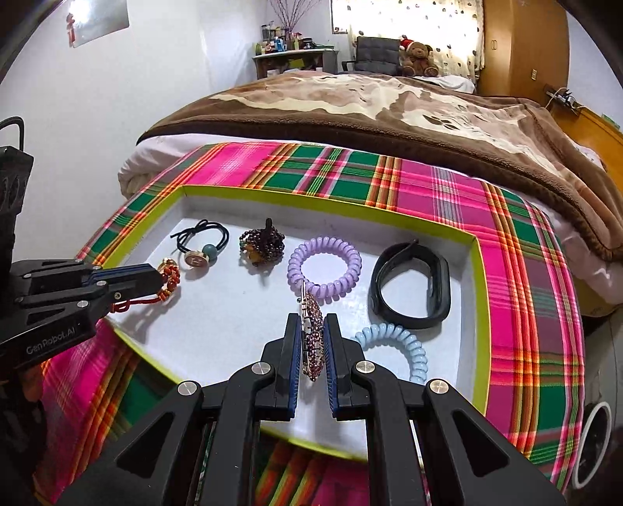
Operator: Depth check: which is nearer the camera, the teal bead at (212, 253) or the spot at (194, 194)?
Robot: teal bead at (212, 253)
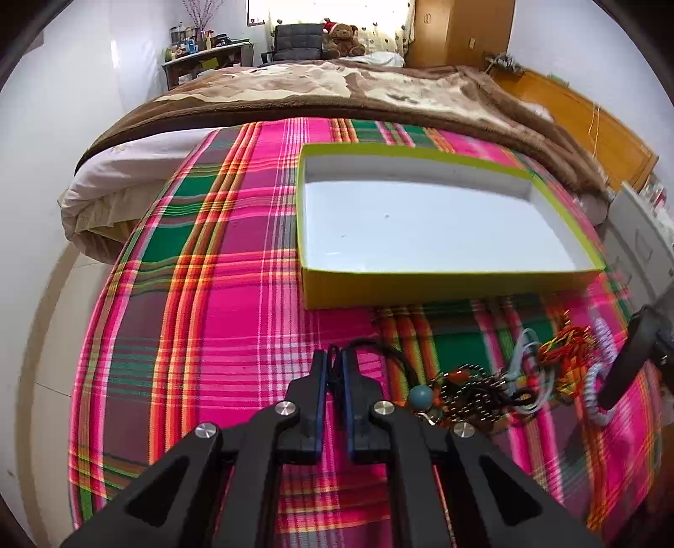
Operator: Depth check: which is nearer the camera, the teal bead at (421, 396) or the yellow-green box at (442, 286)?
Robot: teal bead
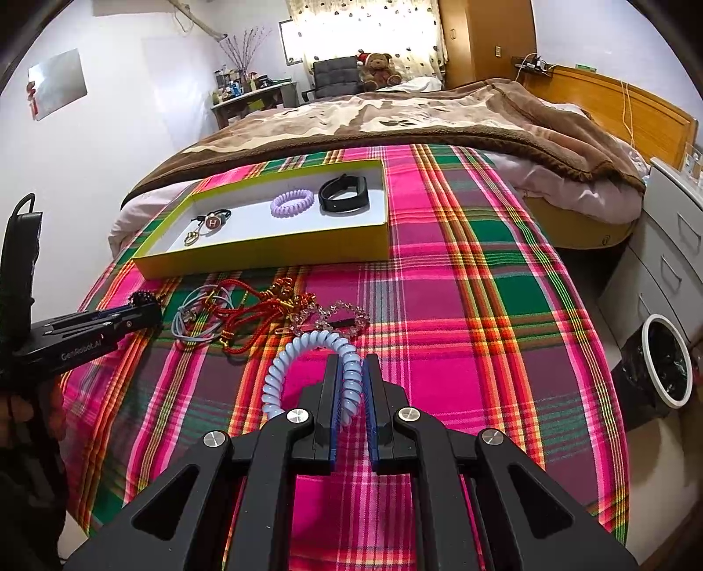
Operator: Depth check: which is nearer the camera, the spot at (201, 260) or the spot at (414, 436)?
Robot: spot at (414, 436)
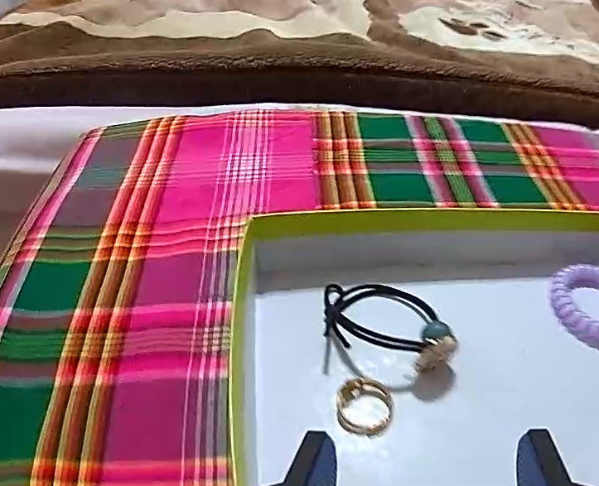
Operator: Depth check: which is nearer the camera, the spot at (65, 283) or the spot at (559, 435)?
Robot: spot at (559, 435)
